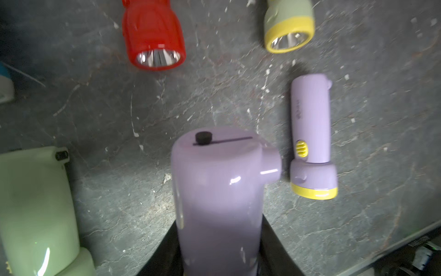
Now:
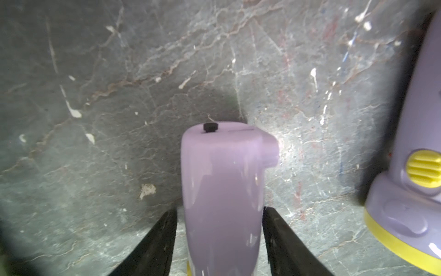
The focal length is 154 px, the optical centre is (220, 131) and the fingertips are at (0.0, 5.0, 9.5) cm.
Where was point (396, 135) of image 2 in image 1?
[292, 137]
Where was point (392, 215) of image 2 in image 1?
[296, 176]
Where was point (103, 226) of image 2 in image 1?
[140, 204]
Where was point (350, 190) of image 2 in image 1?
[282, 172]
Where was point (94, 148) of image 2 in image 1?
[142, 153]
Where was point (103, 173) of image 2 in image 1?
[145, 167]
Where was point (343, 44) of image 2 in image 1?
[259, 98]
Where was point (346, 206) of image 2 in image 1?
[282, 183]
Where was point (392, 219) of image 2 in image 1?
[296, 177]
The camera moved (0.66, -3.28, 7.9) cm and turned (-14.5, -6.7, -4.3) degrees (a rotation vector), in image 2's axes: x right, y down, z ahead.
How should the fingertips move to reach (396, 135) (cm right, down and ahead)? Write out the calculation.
Match in image 1: (292, 137)
Lens distortion: small
With the camera's turn undone = (292, 137) rotated by (14.5, 6.7, 4.3) degrees = (318, 103)
Parallax in x = 318 - 396 = -78 px
Pixels from centre = 318 - 220 = 98 px
Depth = (focal length * move right - pixels from centre * move ahead) / parallax = (154 * 0.66 - 98 * 7.9) / (-78) = (101.64 - 774.2) / (-78) = -672.56 / (-78) = 8.6 cm
Right of the camera = (x - centre x) * depth / focal length = (396 - 220) * 8.6 / 154 = 9.8 cm
Down from the camera = (y - centre y) * depth / focal length = (135 - 131) * 8.6 / 154 = 0.2 cm
Offset = (right, down, depth) - fingertips = (9.8, 0.2, 8.6) - (0.0, 5.0, 9.5) = (9.8, -4.8, -0.9) cm
Between the fingers? no
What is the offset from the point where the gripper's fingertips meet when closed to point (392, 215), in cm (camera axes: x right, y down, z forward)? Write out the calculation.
Match in image 1: (296, 176)
Lens distortion: small
With the camera's turn undone = (296, 176) rotated by (14.5, 6.7, 4.3) degrees = (313, 144)
Parallax in x = 313 - 392 = -79 px
Pixels from centre = 313 - 220 = 93 px
Depth = (focal length * move right - pixels from centre * move ahead) / parallax = (154 * 0.66 - 93 * 7.9) / (-79) = (101.64 - 734.7) / (-79) = -633.06 / (-79) = 8.0 cm
Right of the camera: about 9.0 cm
Down from the camera: about 4.1 cm
Offset = (right, down, depth) - fingertips = (9.0, 4.1, 8.0) - (0.0, 5.0, 9.5) = (9.0, -0.9, -1.5) cm
Between the fingers? no
